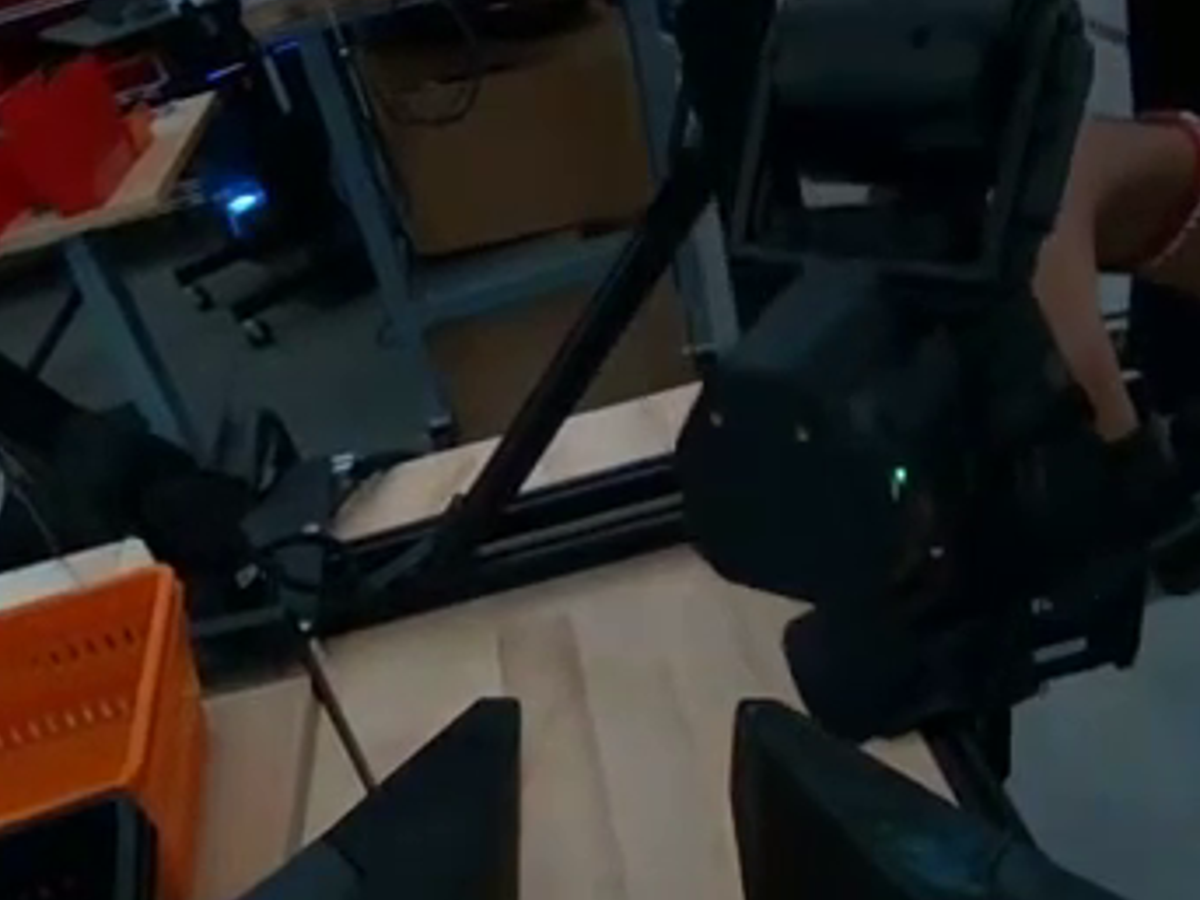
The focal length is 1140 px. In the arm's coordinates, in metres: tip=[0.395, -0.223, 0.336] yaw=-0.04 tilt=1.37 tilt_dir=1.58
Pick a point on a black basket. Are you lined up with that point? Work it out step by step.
Black basket: at (33, 898)
Going straight down, the gripper lands: below the picture
Error right in the picture ≈ -0.190 m
Error up in the picture ≈ 0.139 m
Picture right, in the arm's axes = (cos(yaw), sin(yaw)) = (cos(-0.04), sin(-0.04)) = (0.999, -0.040)
Picture up, in the arm's axes = (-sin(yaw), cos(yaw)) = (0.040, 0.999)
Move = error right × picture right + error up × picture up = -0.190 × (0.999, -0.040) + 0.139 × (0.040, 0.999) = (-0.184, 0.146) m
New position = tip + move = (0.395, -0.223) + (-0.184, 0.146) = (0.211, -0.077) m
Length of the move = √((-0.184)² + 0.146²) = 0.235 m
Lined up (within 0.02 m)? 0.235 ≥ 0.02, so no
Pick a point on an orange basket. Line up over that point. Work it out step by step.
Orange basket: at (19, 716)
Going straight down, the gripper lands: below the picture
Error right in the picture ≈ -0.246 m
Error up in the picture ≈ 0.245 m
Picture right, in the arm's axes = (cos(yaw), sin(yaw)) = (cos(-0.04), sin(-0.04)) = (0.999, -0.040)
Picture up, in the arm's axes = (-sin(yaw), cos(yaw)) = (0.040, 0.999)
Move = error right × picture right + error up × picture up = -0.246 × (0.999, -0.040) + 0.245 × (0.040, 0.999) = (-0.236, 0.255) m
New position = tip + move = (0.395, -0.223) + (-0.236, 0.255) = (0.159, 0.032) m
Length of the move = √((-0.236)² + 0.255²) = 0.347 m
Lined up already (within 0.02 m)? 0.347 ≥ 0.02, so no
